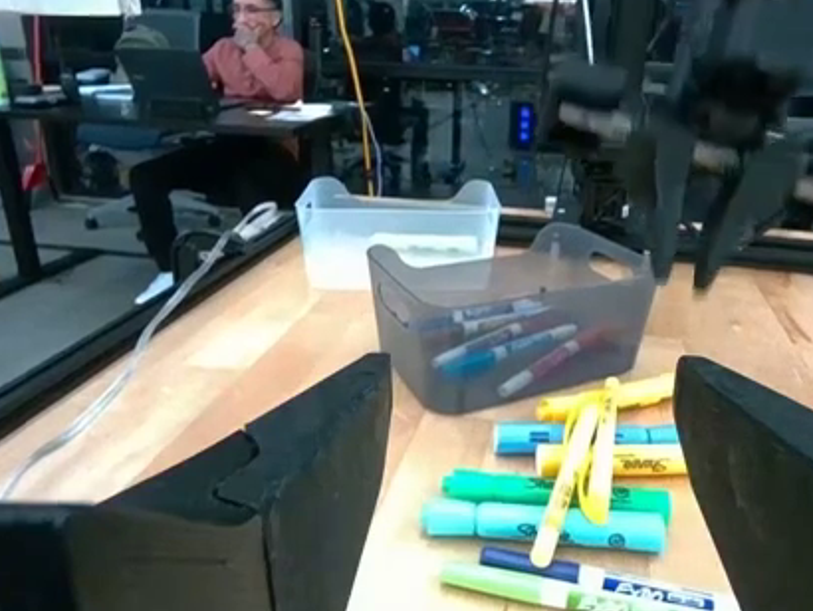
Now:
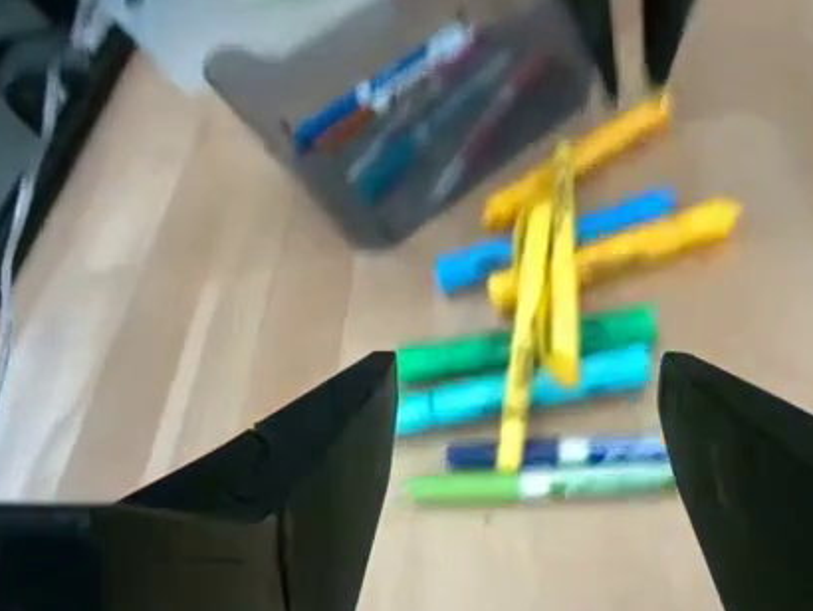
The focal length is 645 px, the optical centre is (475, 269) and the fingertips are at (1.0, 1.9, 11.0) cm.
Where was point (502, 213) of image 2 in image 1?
[556, 410]
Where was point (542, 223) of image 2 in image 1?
[591, 416]
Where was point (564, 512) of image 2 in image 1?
out of view
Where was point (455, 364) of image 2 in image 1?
[500, 492]
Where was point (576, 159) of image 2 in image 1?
[619, 392]
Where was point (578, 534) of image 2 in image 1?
out of view
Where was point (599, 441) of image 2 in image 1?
[614, 575]
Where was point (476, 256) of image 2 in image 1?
[531, 429]
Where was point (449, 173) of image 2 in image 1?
[519, 378]
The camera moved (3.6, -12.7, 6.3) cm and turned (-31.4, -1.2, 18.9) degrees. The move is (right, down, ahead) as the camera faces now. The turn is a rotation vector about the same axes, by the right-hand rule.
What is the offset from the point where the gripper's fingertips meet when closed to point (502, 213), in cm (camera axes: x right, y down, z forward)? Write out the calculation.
In image 1: (556, 410)
Lens distortion: small
Without the rotation = (556, 410) rotated by (31.4, 1.2, -18.9) degrees = (556, 13)
Shift in y = 13 - 213 = -200 px
Pixels from centre = 13 - 269 = -256 px
Depth = (focal length * move down - pixels from centre * move ahead) / shift = (645 * (-12.7) - (-256) * 6.3) / (-200) = (-8191.5 - (-1612.8)) / (-200) = -6578.7 / (-200) = 32.9 cm
Right of the camera = (x - centre x) * depth / focal length = (502 - 475) * 32.9 / 645 = 1.4 cm
Down from the camera = (y - centre y) * depth / focal length = (213 - 269) * 32.9 / 645 = -2.9 cm
Offset = (right, down, depth) - fingertips = (1.4, -2.9, 32.9) - (1.0, 1.9, 11.0) = (0.4, -4.8, 21.9) cm
Between the fingers? no
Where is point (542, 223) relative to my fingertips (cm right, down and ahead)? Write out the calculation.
In image 1: (591, 416)
Lens distortion: small
Without the rotation = (591, 416) rotated by (31.4, 1.2, -18.9) degrees = (593, 7)
Shift in y = 7 - 223 = -216 px
Pixels from centre = 7 - 269 = -262 px
Depth = (focal length * move down - pixels from centre * move ahead) / shift = (645 * (-12.7) - (-262) * 6.3) / (-216) = (-8191.5 - (-1650.6)) / (-216) = -6540.9 / (-216) = 30.3 cm
Right of the camera = (x - centre x) * depth / focal length = (542 - 475) * 30.3 / 645 = 3.1 cm
Down from the camera = (y - centre y) * depth / focal length = (223 - 269) * 30.3 / 645 = -2.2 cm
Offset = (right, down, depth) - fingertips = (3.1, -2.2, 30.3) - (1.0, 1.9, 11.0) = (2.1, -4.1, 19.3) cm
Between the fingers? no
